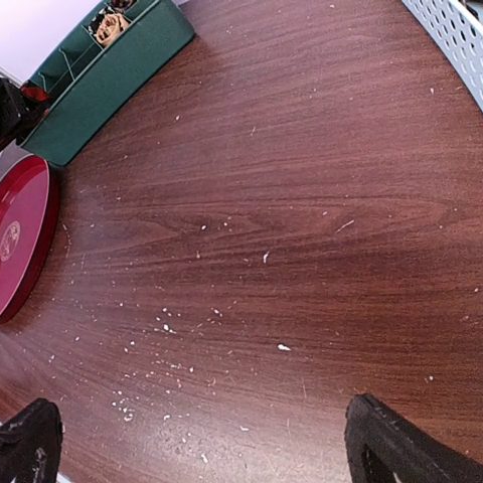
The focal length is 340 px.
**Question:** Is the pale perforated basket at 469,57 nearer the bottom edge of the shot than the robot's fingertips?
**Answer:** no

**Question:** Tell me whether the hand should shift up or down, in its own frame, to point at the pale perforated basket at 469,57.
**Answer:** up

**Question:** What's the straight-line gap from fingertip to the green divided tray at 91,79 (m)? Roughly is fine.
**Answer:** 0.43

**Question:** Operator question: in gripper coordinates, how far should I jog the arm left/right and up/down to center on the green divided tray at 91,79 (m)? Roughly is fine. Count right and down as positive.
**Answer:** [-0.14, -0.12]

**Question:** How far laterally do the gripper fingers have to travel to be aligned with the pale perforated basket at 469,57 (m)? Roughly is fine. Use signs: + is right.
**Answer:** 0.19

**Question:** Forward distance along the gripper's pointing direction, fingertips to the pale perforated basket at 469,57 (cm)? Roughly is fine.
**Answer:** 13

